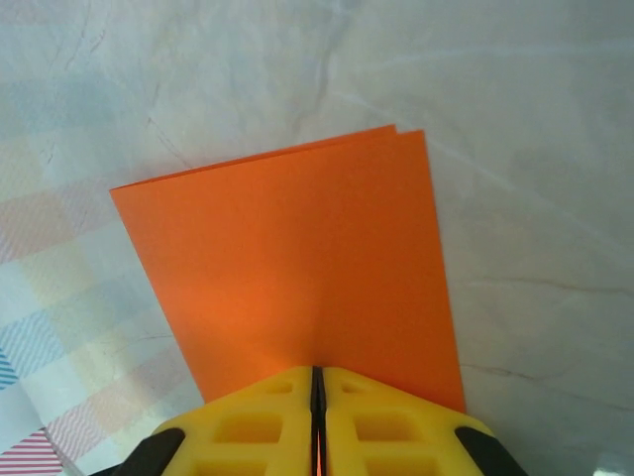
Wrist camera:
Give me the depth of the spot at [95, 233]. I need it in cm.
15.0
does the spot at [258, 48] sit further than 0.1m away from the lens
No
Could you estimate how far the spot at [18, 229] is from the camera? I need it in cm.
22.5
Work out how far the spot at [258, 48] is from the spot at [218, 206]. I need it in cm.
3.6
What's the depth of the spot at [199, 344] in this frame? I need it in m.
0.125
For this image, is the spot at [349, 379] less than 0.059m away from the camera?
No
